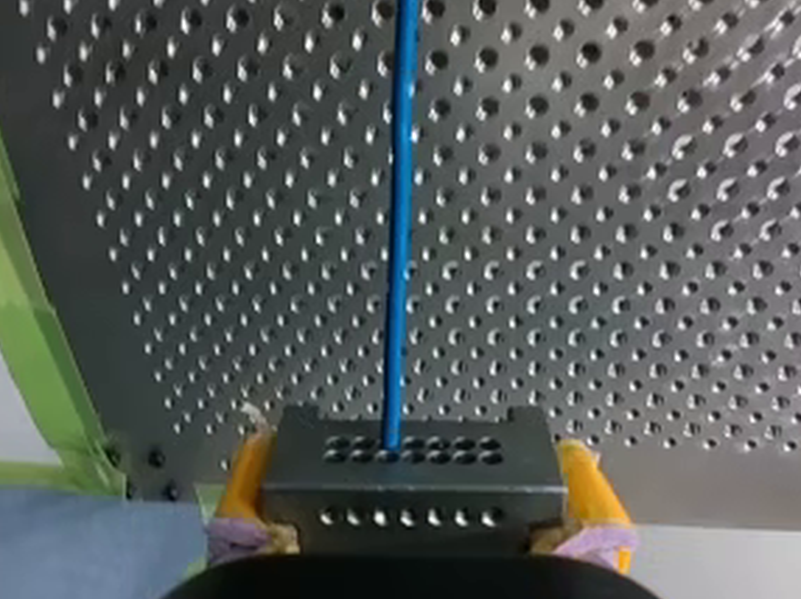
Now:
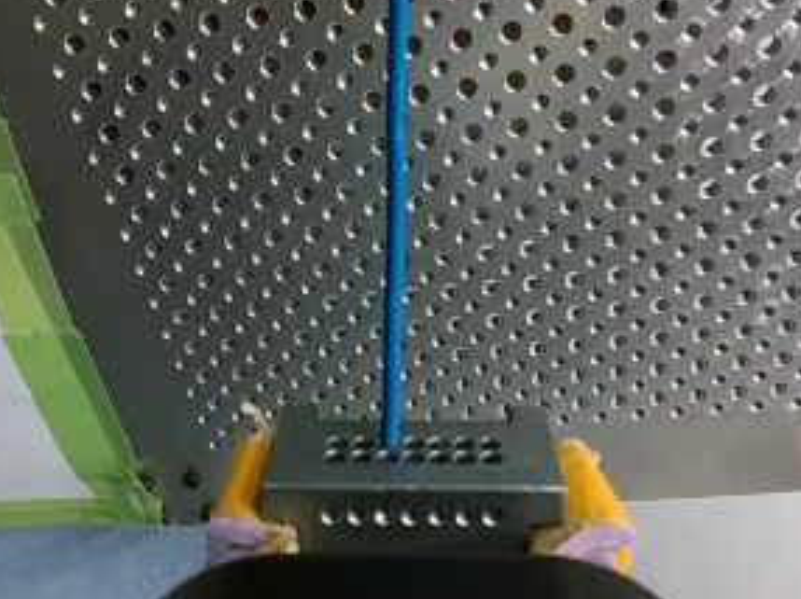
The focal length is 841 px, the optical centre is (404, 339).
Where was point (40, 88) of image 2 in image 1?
[23, 68]
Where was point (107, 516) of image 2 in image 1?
[72, 483]
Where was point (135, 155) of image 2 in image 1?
[113, 142]
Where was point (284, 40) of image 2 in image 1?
[262, 43]
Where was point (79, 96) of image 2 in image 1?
[61, 79]
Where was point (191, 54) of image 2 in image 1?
[171, 49]
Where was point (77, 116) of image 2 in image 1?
[57, 98]
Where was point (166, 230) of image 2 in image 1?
[140, 219]
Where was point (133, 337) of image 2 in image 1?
[104, 318]
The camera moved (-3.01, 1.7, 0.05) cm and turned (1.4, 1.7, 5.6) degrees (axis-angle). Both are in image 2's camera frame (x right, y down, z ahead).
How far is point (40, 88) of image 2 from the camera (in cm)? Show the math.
In image 1: (23, 68)
Lens distortion: small
Without the rotation = (23, 68) rotated by (-1.4, -1.7, -5.6) degrees = (-29, 127)
Shift in x = -29 − 40 = -69 px
Pixels from centre = -29 − 404 = -433 px
Depth = (focal length × move right − pixels from centre × move ahead) ÷ shift = (841 × (-3.01) − (-433) × 0.05) ÷ (-69) = (-2531.41 − (-21.65)) ÷ (-69) = -2509.76 ÷ (-69) = 36.4 cm
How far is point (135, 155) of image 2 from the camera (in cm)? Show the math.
In image 1: (113, 142)
Lens distortion: small
Without the rotation = (113, 142) rotated by (-1.4, -1.7, -5.6) degrees = (69, 192)
Shift in x = 69 − 135 = -66 px
Pixels from centre = 69 − 404 = -335 px
Depth = (focal length × move right − pixels from centre × move ahead) ÷ shift = (841 × (-3.01) − (-335) × 0.05) ÷ (-66) = (-2531.41 − (-16.75)) ÷ (-66) = -2514.66 ÷ (-66) = 38.1 cm
